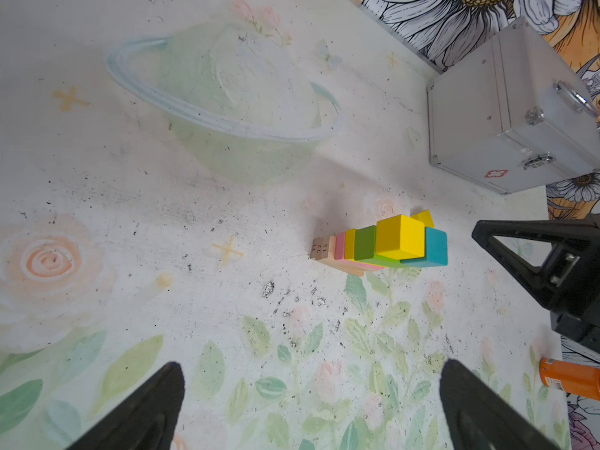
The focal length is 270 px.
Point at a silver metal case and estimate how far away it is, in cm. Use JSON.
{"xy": [513, 114], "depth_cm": 36.9}
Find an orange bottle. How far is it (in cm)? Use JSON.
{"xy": [583, 381], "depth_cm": 49.2}
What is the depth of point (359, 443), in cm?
32.0
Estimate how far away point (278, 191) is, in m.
0.321
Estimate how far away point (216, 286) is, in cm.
26.9
